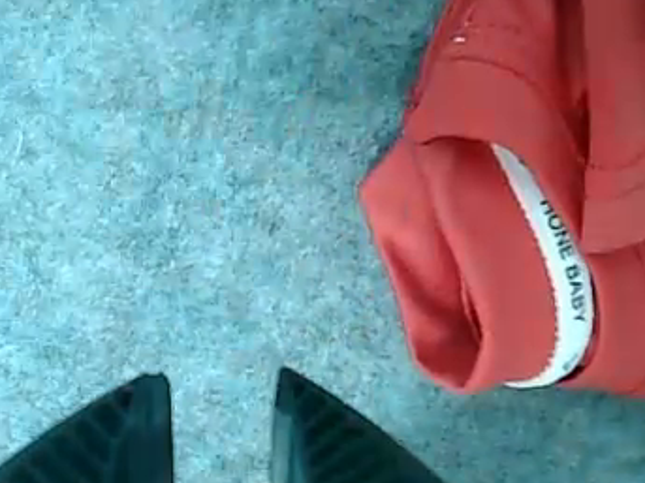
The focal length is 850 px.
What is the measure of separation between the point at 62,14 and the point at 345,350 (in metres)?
0.086

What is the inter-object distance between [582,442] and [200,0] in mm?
132

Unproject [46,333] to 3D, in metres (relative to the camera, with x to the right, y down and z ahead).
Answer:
(-0.053, 0.018, 0.159)

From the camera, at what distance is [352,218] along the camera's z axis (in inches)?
6.31

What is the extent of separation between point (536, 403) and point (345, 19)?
9.7 cm

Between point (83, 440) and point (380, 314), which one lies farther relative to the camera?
point (380, 314)

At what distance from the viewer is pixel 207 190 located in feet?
0.496

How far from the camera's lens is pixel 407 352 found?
0.586 feet

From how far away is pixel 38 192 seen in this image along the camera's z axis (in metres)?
0.144

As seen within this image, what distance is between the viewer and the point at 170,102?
14.1cm

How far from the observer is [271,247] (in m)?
0.160

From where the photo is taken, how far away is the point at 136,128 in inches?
5.60

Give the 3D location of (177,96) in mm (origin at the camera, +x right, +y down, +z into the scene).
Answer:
(-24, -24, 141)

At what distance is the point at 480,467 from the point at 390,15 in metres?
0.108

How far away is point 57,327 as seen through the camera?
15.9cm

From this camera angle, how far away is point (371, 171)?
0.506 ft

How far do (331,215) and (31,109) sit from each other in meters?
0.057

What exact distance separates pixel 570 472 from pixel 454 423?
34 millimetres

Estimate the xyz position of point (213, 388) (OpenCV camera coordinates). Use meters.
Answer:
(-0.022, 0.030, 0.174)

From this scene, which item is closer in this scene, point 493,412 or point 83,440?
point 83,440
